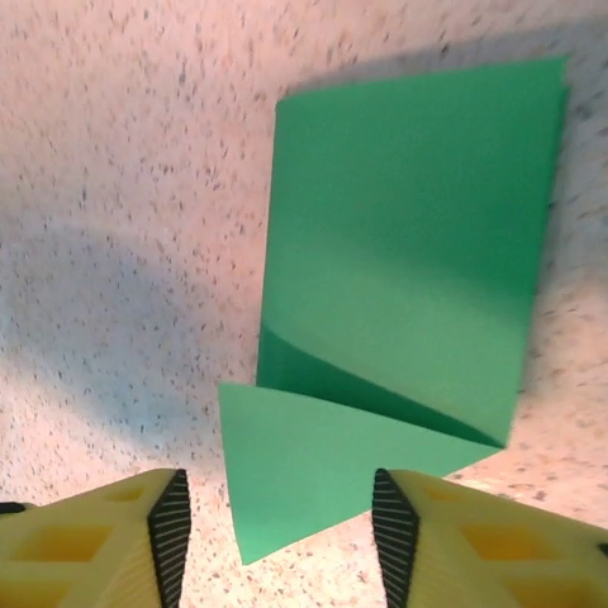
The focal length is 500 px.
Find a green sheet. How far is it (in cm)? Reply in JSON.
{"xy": [412, 183], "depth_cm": 15.4}
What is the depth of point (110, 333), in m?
0.258
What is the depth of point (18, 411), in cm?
32.1
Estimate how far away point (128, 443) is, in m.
0.258
